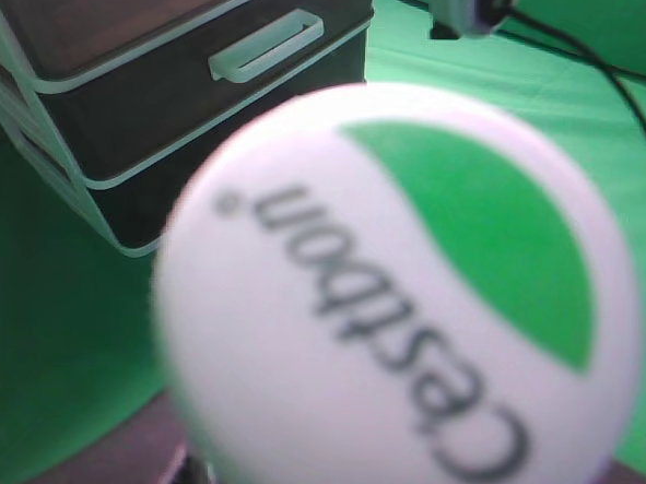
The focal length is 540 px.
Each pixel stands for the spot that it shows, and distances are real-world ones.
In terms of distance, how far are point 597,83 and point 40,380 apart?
665mm

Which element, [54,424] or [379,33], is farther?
[379,33]

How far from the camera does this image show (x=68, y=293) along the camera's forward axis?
484 millimetres

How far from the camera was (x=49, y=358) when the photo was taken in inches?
17.52

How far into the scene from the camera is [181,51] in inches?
15.82

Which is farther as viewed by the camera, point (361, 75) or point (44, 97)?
point (361, 75)

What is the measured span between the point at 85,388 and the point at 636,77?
67.0 centimetres

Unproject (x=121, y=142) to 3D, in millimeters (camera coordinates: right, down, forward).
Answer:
(-153, -76, 412)

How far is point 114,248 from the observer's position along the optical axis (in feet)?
1.691

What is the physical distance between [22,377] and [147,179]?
183 millimetres

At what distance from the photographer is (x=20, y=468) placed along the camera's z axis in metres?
0.393

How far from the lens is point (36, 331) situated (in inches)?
18.13

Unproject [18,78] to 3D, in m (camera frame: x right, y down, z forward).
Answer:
(-0.205, -0.111, 0.365)

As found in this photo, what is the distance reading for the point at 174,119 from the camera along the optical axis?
1.425 feet

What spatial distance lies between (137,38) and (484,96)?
1.378 ft

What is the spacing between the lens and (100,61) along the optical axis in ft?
1.182

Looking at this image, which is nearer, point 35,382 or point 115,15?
point 115,15

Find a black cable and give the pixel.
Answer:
(626, 93)
